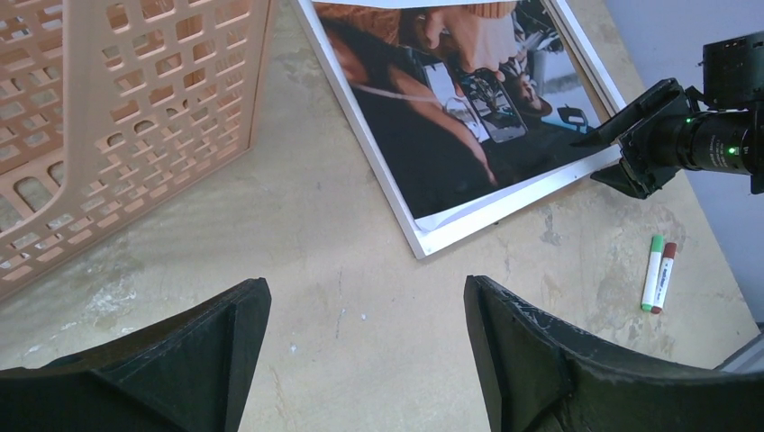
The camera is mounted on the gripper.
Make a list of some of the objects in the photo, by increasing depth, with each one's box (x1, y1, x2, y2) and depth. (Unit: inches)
- beige plastic basket: [0, 0, 275, 299], 7.6 in
- green marker: [641, 235, 664, 311], 20.5 in
- red marker: [650, 243, 678, 314], 22.3 in

